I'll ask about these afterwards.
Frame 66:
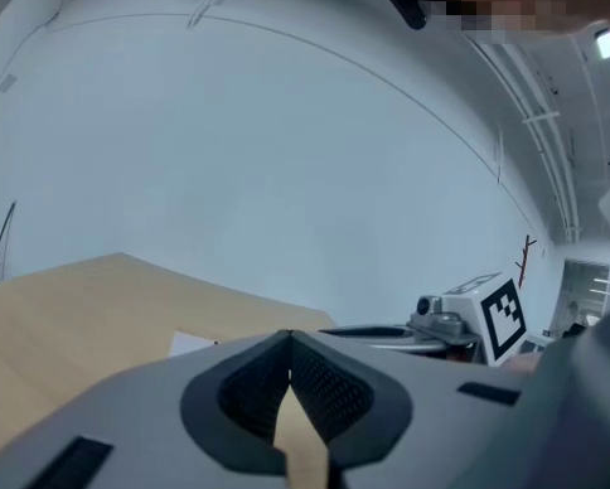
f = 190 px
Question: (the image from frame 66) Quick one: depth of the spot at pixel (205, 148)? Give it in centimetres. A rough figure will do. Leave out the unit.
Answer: 67

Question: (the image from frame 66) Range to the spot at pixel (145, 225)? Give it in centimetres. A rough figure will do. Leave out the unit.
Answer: 64

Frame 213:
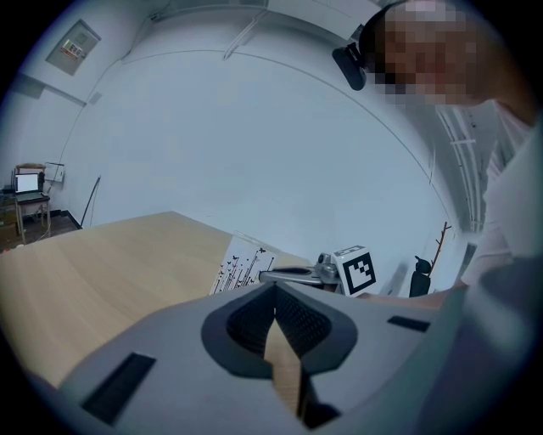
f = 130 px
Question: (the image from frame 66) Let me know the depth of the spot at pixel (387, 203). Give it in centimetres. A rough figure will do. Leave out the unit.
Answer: 92

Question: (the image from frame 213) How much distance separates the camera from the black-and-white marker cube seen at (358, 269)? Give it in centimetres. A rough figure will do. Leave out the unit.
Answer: 17

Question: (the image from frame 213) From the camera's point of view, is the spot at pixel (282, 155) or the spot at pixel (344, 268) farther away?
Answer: spot at pixel (282, 155)

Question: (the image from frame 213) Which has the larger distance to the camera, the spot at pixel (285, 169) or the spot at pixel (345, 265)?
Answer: spot at pixel (285, 169)

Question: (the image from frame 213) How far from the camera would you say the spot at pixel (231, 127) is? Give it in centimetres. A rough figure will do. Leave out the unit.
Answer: 68

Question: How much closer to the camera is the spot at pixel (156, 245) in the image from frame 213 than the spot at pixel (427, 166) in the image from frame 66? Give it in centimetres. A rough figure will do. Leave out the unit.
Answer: 63

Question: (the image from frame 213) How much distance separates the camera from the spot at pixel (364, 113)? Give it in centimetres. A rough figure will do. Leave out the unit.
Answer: 73

